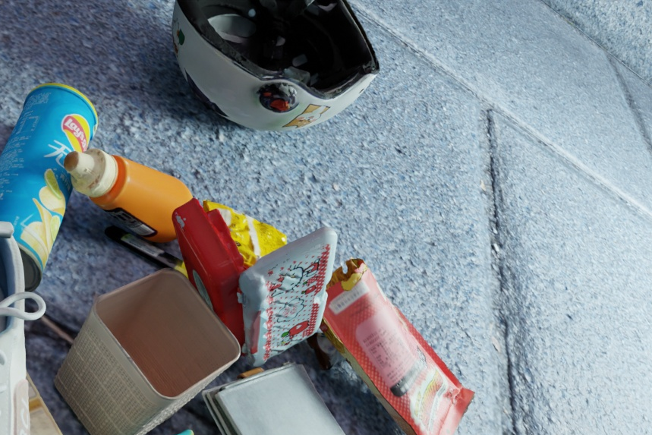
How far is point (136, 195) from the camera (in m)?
0.604
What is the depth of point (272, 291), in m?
0.535
